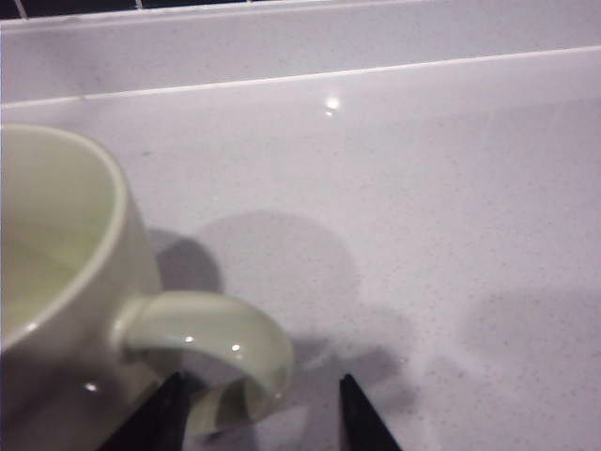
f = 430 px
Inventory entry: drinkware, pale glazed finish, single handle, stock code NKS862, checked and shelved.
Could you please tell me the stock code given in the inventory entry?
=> The stock code in the entry is NKS862.
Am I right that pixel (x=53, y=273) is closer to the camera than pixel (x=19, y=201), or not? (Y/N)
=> N
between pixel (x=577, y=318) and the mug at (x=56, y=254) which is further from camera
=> pixel (x=577, y=318)
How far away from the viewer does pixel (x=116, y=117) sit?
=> 30.6 cm
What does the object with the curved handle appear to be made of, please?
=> Glazed ceramic
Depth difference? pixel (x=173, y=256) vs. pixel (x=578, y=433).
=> 6.0 cm
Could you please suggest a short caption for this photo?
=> Pale mug on a speckled countertop
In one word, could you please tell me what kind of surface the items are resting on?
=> Countertop
